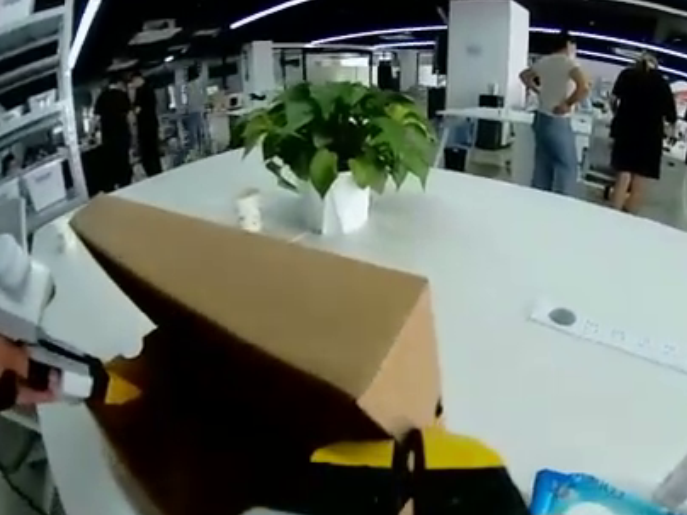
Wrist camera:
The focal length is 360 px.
Which is more close to camera, pixel (152, 34) or pixel (453, 186)? pixel (453, 186)
Which is more close to camera, pixel (276, 354) or pixel (442, 60)? pixel (276, 354)
Which is more close to camera, pixel (638, 442) or pixel (354, 293)? pixel (354, 293)
3100 mm: is pixel (220, 89) farther than that from the camera? yes
Find the distance between pixel (152, 34) and pixel (276, 354). Roughly is fine. 6759 mm
Judging from the image, how far is pixel (354, 293) from pixel (638, 442)? Roughly is fine. 355 mm
how far between pixel (453, 186) and pixel (220, 89)
Roughly is fine. 6272 mm
